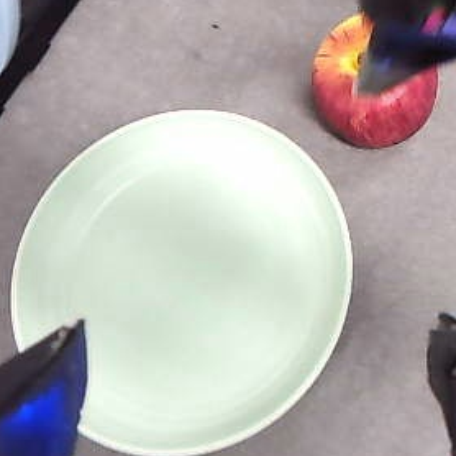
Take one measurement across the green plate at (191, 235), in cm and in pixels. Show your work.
Actual size ≈ 19.5 cm
Edge pixels: (88, 148), (281, 412)
Size in pixels = √((281 - 88)² + (412 - 148)²) = 327 px
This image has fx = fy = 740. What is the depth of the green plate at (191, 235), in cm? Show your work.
Depth = focal length · actual size / size in pixels = 740 · 19.5 / 327 = 44.1 cm
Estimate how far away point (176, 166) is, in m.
0.460
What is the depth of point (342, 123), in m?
0.412
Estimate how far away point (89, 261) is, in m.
0.454
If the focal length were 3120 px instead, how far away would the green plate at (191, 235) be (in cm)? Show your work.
Depth = focal length · actual size / size in pixels = 3120 · 19.5 / 327 = 186.1 cm
